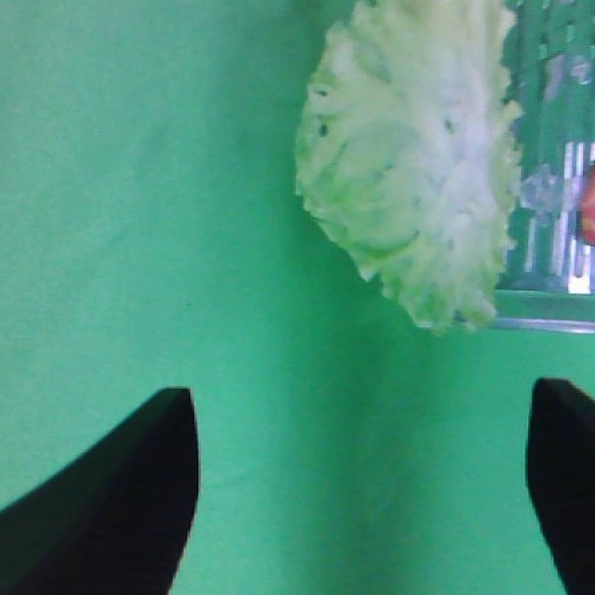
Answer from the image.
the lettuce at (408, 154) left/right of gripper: Right
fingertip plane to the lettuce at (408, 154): 10.4 cm
